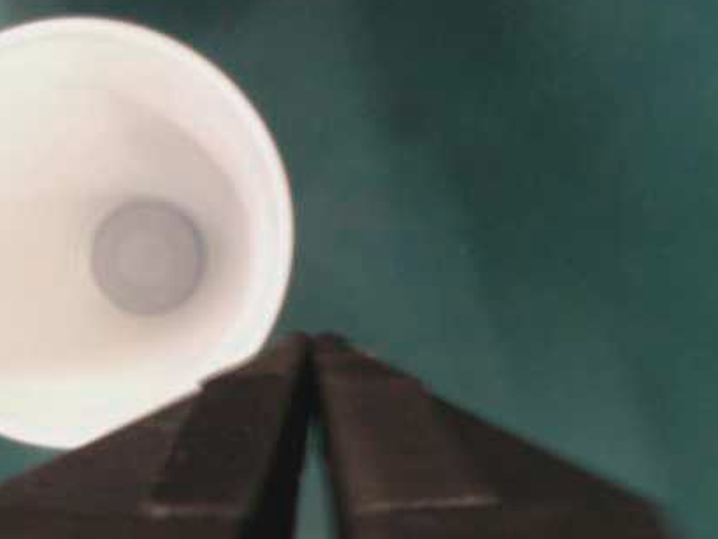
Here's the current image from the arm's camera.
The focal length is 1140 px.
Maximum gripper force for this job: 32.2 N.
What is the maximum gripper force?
The maximum gripper force is 32.2 N.

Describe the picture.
A blurry view from above shows a white, round, cup-like container on a dark green surface, with dark gripper fingers at the bottom edge.

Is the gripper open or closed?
The gripper looks closed or nearly closed, with its finger tips close together.

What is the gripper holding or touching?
The gripper doesn't clearly hold anything, though its fingers are right by the rim of a white cup.

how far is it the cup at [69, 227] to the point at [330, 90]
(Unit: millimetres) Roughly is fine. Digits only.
74

